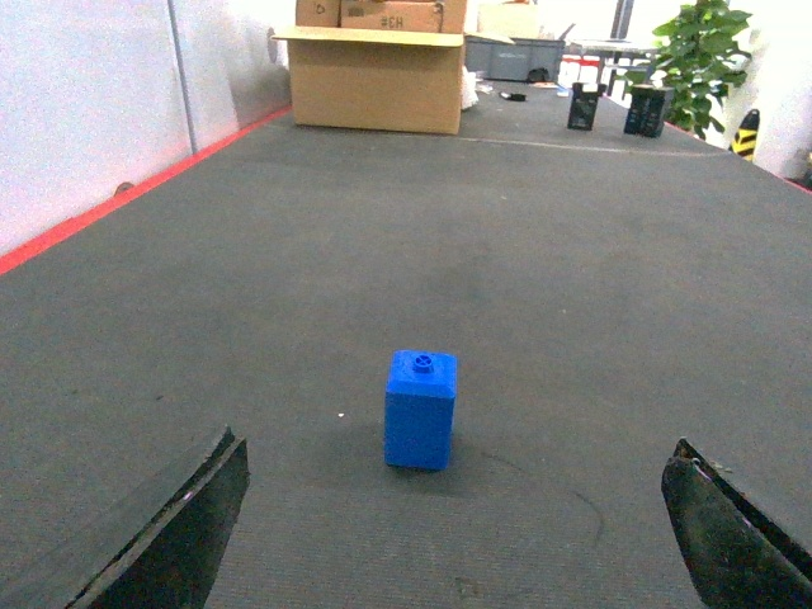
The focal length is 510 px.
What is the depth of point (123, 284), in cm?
58.1
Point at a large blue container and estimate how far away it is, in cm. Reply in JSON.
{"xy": [421, 387], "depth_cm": 32.7}
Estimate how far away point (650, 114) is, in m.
1.469
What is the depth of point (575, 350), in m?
0.495
